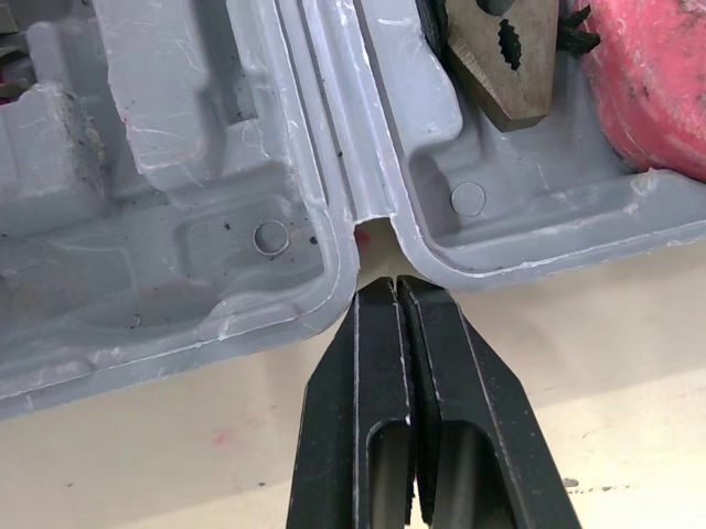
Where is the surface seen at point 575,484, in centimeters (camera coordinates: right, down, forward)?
(5.3, 5.2, 10.2)

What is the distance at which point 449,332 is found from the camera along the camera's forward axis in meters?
0.073

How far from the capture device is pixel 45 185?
90 mm

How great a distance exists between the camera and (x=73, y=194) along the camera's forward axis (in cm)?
9.0

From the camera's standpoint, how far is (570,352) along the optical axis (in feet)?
0.336

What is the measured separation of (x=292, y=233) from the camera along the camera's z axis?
0.099 m

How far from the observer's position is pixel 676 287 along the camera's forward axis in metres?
0.102

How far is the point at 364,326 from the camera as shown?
0.253ft

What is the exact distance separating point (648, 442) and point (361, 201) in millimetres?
90

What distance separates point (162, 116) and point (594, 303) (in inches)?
4.16

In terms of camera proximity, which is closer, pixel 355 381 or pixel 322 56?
pixel 355 381

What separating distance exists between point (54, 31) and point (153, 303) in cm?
6.3

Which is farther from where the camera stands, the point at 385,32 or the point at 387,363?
the point at 385,32

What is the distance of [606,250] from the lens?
8.7 centimetres

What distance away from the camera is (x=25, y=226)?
9.6 cm

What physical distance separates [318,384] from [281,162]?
1.99 inches

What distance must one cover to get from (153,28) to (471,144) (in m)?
0.073

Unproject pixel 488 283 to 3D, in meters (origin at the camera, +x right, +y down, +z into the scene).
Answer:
(0.027, 0.004, 0.086)

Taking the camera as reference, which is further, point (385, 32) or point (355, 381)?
point (385, 32)

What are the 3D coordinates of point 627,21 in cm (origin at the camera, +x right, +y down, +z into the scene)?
(5.6, -5.0, 8.7)
